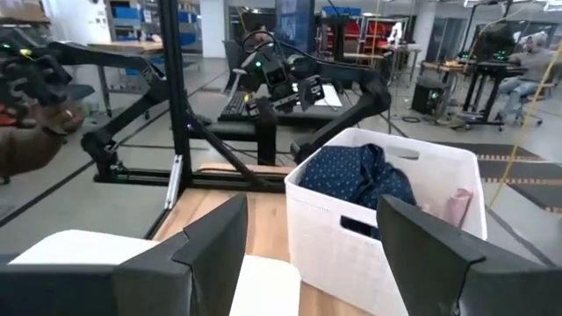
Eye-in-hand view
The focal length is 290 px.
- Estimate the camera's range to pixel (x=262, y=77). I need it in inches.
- 25.1 in
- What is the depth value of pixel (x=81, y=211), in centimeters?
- 207.7 cm
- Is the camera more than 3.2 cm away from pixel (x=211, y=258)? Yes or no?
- yes
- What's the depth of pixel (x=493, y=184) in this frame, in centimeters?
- 275.9 cm
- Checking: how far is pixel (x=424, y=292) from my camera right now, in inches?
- 3.0 in
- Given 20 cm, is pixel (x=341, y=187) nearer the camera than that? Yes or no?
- no
